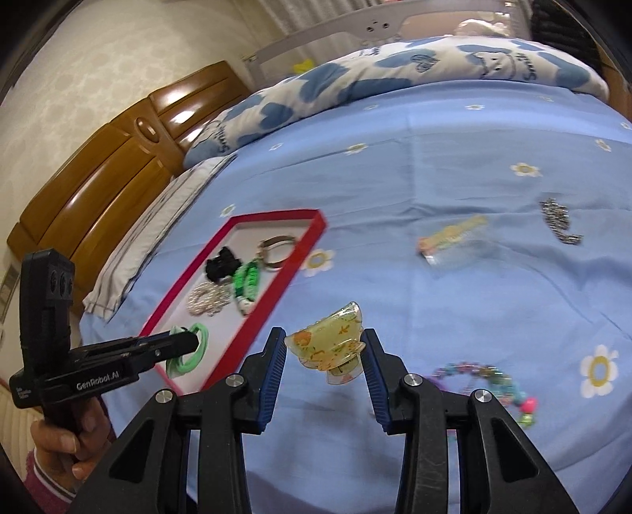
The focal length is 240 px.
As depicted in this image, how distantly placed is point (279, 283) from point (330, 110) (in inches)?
30.96

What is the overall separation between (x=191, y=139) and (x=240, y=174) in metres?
0.760

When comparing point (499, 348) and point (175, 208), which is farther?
point (175, 208)

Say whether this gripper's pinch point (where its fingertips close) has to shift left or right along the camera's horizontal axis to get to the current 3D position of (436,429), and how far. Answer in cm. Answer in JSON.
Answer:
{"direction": "right", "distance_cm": 3.0}

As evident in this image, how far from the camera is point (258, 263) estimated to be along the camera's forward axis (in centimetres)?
33.8

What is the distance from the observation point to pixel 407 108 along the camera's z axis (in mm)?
513

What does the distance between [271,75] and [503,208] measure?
1841mm

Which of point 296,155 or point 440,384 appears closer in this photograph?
point 440,384

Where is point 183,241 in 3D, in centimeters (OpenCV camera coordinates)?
(-34.4, -7.4, 53.7)

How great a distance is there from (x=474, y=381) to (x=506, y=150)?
366mm

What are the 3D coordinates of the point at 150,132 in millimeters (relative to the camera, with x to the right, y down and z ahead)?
(-875, -713, 861)

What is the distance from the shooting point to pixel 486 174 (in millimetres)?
265

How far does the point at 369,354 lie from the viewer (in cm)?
9.8

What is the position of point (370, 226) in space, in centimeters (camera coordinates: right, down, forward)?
(6.1, -5.6, 29.5)

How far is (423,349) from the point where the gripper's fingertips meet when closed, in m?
0.095

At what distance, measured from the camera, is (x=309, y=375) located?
19.9 cm

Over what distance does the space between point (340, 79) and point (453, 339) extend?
89.7cm

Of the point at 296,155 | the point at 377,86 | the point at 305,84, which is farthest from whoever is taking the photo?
the point at 305,84

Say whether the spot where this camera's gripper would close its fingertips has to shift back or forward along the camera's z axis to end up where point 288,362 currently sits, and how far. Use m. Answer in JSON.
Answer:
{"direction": "forward", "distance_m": 0.087}

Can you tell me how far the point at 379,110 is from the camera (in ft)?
1.882

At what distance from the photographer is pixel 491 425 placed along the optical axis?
0.159ft

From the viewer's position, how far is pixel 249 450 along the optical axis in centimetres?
16.4

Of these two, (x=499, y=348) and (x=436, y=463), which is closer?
(x=436, y=463)

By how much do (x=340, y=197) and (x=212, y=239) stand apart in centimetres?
23.8

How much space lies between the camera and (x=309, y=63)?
1.188 meters

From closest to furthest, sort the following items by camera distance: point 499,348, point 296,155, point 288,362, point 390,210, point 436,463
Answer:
point 436,463
point 499,348
point 288,362
point 390,210
point 296,155

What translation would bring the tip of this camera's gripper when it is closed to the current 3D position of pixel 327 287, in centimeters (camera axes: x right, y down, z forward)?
(0.6, -1.9, 13.0)
